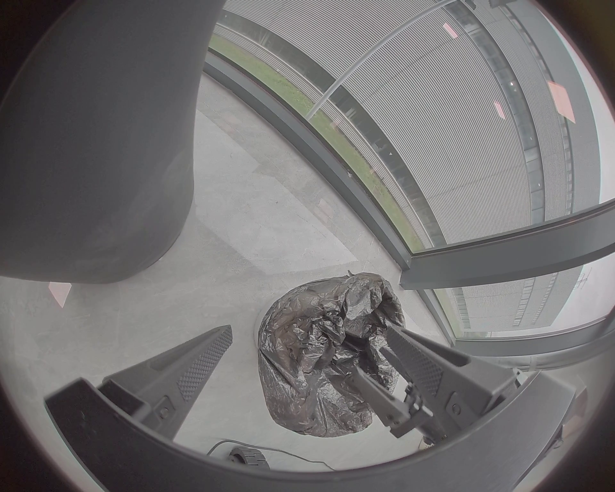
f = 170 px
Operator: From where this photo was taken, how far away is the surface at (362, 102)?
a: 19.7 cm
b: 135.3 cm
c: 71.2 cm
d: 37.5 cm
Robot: d
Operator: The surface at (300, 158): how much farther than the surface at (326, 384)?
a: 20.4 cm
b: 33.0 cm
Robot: b
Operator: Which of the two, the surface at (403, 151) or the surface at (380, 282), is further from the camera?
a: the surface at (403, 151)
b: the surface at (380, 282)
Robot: a
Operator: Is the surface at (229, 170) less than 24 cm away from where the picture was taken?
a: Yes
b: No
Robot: b
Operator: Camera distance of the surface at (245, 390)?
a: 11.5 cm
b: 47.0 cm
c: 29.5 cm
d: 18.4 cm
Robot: c
